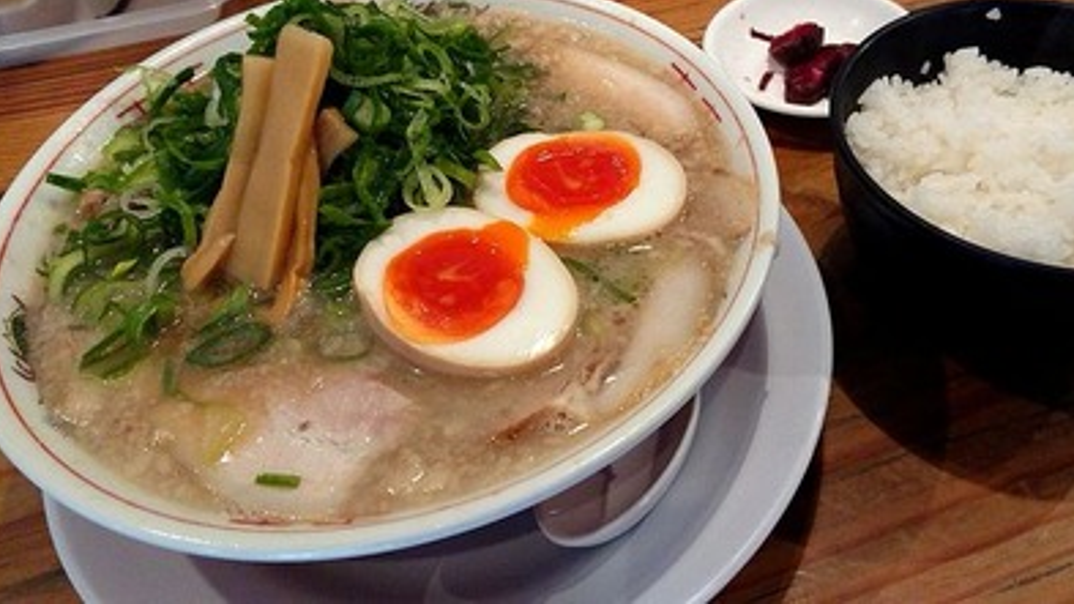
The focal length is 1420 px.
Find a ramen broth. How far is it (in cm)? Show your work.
Location: (403, 403)
Endpoints: (135, 479), (752, 195)
Span in the image = sqrt((752 - 135)^2 + (479 - 195)^2) = 679 px
True span: about 16.5 cm
Distance from the camera = focal length * true span / span in the image = 1420 * 16.5 / 679 = 34.5 cm
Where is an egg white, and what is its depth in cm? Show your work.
Location: (493, 342)
Endpoints: (356, 266), (569, 332)
Span in the image = sqrt((569 - 356)^2 + (332 - 266)^2) = 223 px
True span: about 5.6 cm
Distance from the camera = focal length * true span / span in the image = 1420 * 5.6 / 223 = 35.7 cm
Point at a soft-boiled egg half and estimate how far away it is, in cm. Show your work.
Location: (465, 291)
Endpoints: (353, 269), (575, 318)
Span in the image = sqrt((575 - 353)^2 + (318 - 269)^2) = 227 px
True span: about 5.8 cm
Distance from the camera = focal length * true span / span in the image = 1420 * 5.8 / 227 = 36.3 cm
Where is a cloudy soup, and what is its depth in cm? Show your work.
Location: (310, 329)
Endpoints: (25, 356), (741, 176)
Span in the image = sqrt((741 - 25)^2 + (356 - 176)^2) = 738 px
True span: about 19.0 cm
Distance from the camera = focal length * true span / span in the image = 1420 * 19.0 / 738 = 36.6 cm
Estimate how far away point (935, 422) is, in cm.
39.8
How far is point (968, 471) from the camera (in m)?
0.385
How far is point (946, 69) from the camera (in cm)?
44.1
